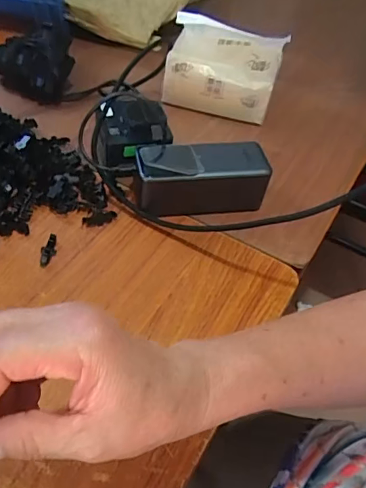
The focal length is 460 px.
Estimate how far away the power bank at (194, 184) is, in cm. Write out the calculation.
Edge pixels: (133, 182), (271, 175)
Physical span ≈ 14.0 cm
Span in pixels = sqrt((271 - 133)^2 + (182 - 175)^2) = 138 px
Distance = focal length * physical span / span in pixels = 460 * 14.0 / 138 = 46.7 cm
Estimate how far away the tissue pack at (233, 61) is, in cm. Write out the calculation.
Edge pixels: (167, 55), (275, 81)
Physical span ≈ 13.3 cm
Span in pixels = sqrt((275 - 167)^2 + (81 - 55)^2) = 111 px
Distance = focal length * physical span / span in pixels = 460 * 13.3 / 111 = 55.1 cm
